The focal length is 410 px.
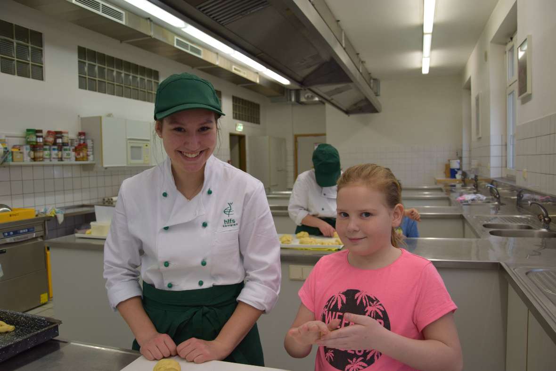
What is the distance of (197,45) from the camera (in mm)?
5828

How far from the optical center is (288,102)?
31.6 ft

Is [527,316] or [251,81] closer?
[527,316]

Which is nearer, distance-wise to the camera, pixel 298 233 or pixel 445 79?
pixel 298 233

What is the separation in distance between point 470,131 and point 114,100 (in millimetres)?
6202

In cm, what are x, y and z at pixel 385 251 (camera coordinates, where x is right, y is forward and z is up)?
(30, 115, -18)

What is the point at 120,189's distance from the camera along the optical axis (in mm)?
1345

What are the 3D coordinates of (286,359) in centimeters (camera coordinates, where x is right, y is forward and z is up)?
(5, 230, -97)

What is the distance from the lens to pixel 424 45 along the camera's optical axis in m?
4.88

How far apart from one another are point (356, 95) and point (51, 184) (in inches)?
151

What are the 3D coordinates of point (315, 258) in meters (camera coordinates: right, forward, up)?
(0.20, 2.21, -0.39)

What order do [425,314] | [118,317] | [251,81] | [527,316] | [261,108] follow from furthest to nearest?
[261,108] → [251,81] → [118,317] → [527,316] → [425,314]

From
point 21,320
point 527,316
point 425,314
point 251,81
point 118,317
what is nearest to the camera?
point 425,314

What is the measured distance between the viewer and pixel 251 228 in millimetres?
1313

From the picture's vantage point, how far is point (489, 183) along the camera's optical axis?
17.0 ft

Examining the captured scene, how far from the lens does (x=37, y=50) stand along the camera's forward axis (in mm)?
4480

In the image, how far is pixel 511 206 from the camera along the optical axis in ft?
13.1

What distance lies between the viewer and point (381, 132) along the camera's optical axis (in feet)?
27.6

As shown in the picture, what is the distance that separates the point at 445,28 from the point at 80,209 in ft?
16.3

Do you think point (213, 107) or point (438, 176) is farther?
point (438, 176)

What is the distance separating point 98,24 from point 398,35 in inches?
143

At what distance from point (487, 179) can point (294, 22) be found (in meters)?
4.11

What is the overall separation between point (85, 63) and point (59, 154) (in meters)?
1.28
